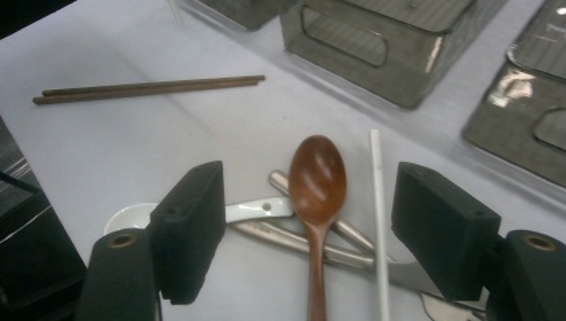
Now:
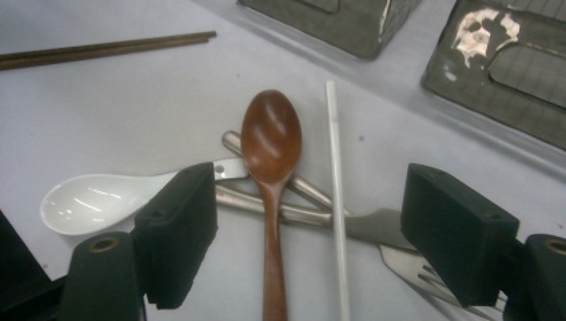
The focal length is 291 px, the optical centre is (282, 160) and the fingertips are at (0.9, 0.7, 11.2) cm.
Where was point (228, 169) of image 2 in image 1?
[275, 207]
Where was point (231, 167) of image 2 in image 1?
[277, 206]
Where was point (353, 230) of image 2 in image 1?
[395, 277]
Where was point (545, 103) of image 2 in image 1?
out of view
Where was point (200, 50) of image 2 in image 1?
[250, 92]
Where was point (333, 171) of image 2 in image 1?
[376, 217]
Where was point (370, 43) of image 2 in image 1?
[412, 95]
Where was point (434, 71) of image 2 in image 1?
[476, 124]
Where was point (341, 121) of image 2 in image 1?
[384, 168]
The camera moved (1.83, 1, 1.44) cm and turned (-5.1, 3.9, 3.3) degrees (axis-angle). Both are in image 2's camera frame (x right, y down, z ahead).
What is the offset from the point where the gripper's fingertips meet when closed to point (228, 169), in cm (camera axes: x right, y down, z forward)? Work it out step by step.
Same point in image 1: (275, 207)
Lens distortion: small
Corrected for the turn = (275, 207) rotated by (5.1, -3.9, -3.3) degrees = (257, 182)
Disparity in x = 257 − 228 = 29 px
Pixels from centre = 257 − 282 = -25 px
Depth = (focal length × move right − pixels from centre × move ahead) / disparity = (291 × 1.83 − (-25) × 1.44) / 29 = (532.53 − (-36)) / 29 = 568.53 / 29 = 19.6 cm
Right of the camera = (x − centre x) × depth / focal length = (228 − 282) × 19.6 / 291 = -3.6 cm
Down from the camera = (y − centre y) × depth / focal length = (169 − 160) × 19.6 / 291 = 0.6 cm
Offset = (right, down, depth) − fingertips = (-3.6, 0.6, 19.6) − (0.9, 0.7, 11.2) = (-4.5, -0.1, 8.4) cm
Between the fingers? no
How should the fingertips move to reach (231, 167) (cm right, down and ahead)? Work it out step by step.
Same point in image 1: (277, 206)
Lens distortion: small
Corrected for the turn = (277, 206) rotated by (5.1, -3.9, -3.3) degrees = (259, 181)
Disparity in x = 259 − 231 = 28 px
Pixels from centre = 259 − 282 = -23 px
Depth = (focal length × move right − pixels from centre × move ahead) / disparity = (291 × 1.83 − (-23) × 1.44) / 28 = (532.53 − (-33.12)) / 28 = 565.65 / 28 = 20.2 cm
Right of the camera = (x − centre x) × depth / focal length = (231 − 282) × 20.2 / 291 = -3.5 cm
Down from the camera = (y − centre y) × depth / focal length = (167 − 160) × 20.2 / 291 = 0.5 cm
Offset = (right, down, depth) − fingertips = (-3.5, 0.5, 20.2) − (0.9, 0.7, 11.2) = (-4.4, -0.2, 9.0) cm
Between the fingers? no
